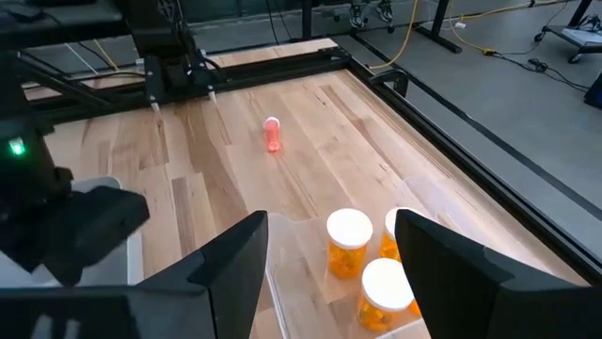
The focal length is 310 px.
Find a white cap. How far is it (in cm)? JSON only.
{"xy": [348, 222], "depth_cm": 30.3}
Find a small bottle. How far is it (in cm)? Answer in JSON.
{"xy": [273, 122], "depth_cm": 49.9}
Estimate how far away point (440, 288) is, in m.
0.076
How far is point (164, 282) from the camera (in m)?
0.059
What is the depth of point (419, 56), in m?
2.893
